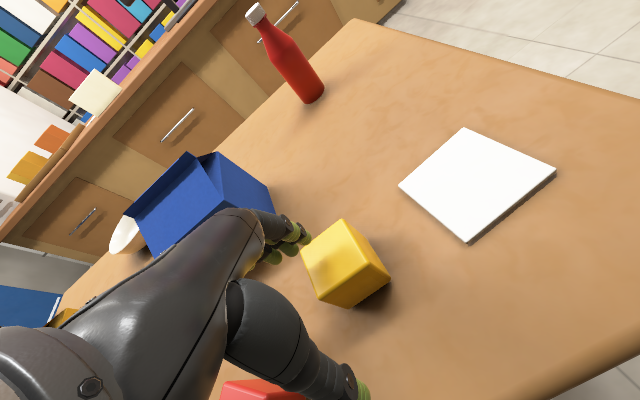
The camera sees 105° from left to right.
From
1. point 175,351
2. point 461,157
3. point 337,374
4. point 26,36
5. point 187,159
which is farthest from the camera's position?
point 26,36

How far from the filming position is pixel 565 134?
0.749 feet

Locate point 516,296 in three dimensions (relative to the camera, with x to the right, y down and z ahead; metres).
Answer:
(0.155, 0.076, 0.194)

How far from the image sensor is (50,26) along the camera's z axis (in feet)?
9.451

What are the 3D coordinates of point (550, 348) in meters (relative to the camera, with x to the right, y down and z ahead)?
(0.161, 0.103, 0.171)

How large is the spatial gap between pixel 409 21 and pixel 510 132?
7.361ft

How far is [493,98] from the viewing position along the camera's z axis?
0.286 m

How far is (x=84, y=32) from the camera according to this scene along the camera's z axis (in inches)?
116.56

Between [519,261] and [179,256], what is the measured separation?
246mm

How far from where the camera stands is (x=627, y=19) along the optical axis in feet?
3.491

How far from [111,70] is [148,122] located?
7.685 ft

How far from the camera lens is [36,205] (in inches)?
83.38

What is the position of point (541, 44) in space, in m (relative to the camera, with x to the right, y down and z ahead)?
(1.110, -0.779, 1.233)

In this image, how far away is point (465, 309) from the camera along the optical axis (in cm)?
20.8

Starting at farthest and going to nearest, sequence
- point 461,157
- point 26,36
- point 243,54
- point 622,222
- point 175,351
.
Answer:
point 26,36 > point 243,54 > point 461,157 > point 622,222 > point 175,351

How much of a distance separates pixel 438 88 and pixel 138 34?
421.6cm

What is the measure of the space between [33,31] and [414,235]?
15.281 feet

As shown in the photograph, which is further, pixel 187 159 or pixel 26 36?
pixel 26 36

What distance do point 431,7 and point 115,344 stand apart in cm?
254.6

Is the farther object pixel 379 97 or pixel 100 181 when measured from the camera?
pixel 100 181

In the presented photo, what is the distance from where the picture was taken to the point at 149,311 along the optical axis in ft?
0.213

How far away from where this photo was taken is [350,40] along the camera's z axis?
0.546 meters

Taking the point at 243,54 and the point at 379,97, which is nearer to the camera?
the point at 379,97
